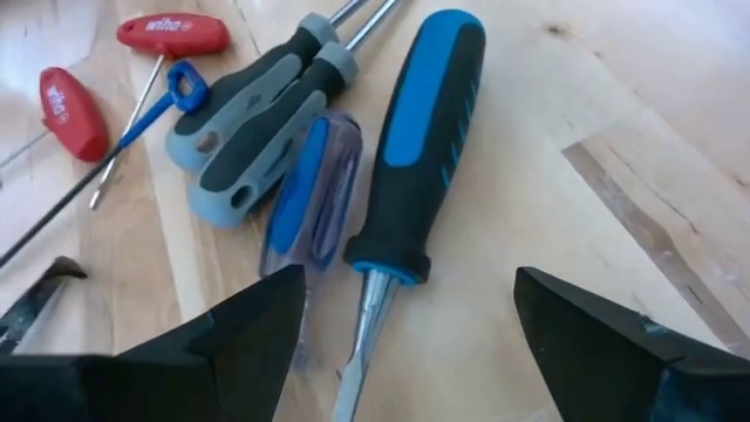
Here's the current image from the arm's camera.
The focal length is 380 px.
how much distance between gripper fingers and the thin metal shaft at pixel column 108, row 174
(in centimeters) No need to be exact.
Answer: 18 cm.
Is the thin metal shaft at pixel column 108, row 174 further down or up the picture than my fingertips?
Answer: Up.
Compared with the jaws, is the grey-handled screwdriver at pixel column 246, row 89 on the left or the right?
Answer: Left.
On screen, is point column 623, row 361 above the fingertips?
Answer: No.
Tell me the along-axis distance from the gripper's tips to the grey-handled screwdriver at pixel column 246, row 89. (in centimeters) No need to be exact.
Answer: 9 cm.
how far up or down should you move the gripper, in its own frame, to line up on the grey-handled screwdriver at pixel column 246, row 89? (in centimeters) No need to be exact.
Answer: Up: 5 cm.
